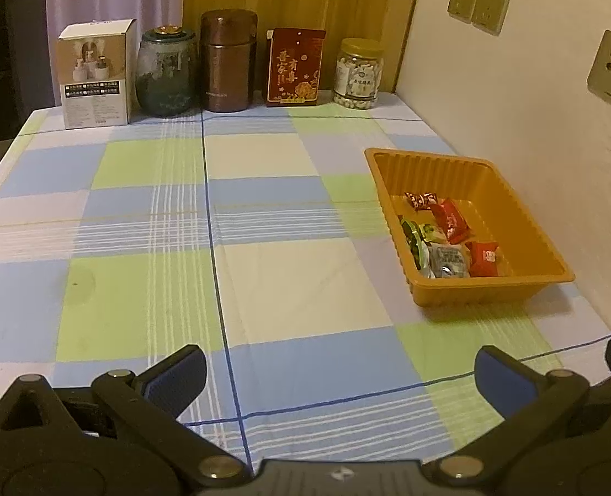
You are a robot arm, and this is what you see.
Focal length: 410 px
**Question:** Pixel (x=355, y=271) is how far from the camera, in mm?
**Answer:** About 490 mm

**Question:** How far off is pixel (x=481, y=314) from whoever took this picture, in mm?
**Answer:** About 450 mm

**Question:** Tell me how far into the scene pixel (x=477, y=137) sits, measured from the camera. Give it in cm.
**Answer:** About 69.6 cm

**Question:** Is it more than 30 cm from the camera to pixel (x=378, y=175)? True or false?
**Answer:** True

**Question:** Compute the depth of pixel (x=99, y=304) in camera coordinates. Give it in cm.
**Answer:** About 41.0 cm

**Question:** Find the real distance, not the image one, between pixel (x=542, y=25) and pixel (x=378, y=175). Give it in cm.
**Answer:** About 36.2 cm

